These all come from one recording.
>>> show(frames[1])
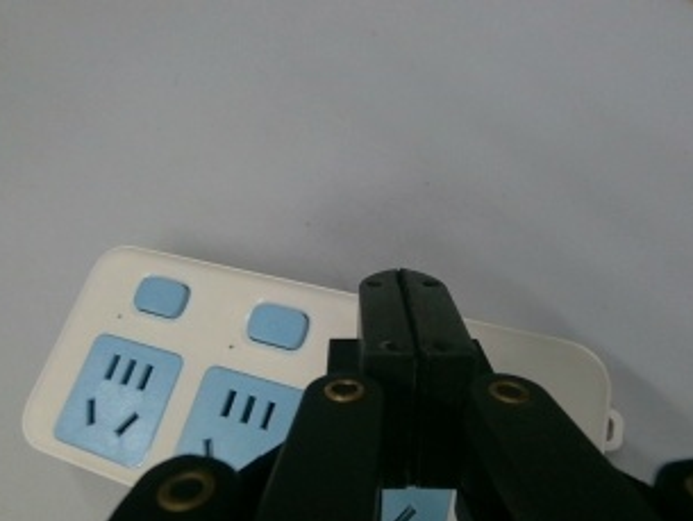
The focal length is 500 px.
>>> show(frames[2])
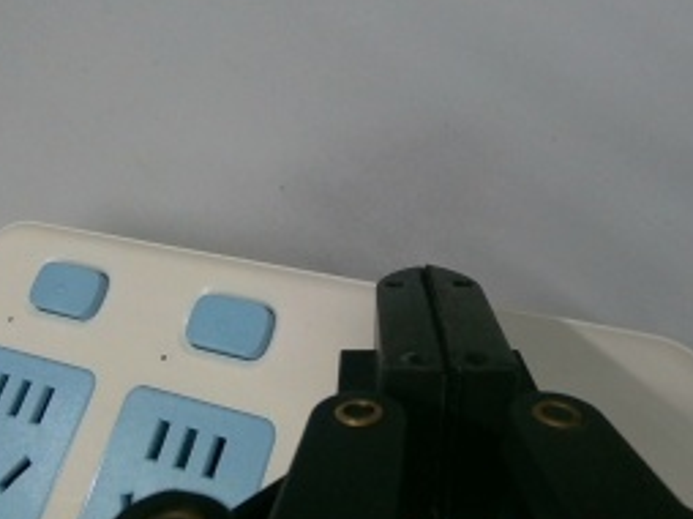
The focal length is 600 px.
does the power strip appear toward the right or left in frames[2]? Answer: left
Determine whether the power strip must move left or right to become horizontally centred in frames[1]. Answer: right
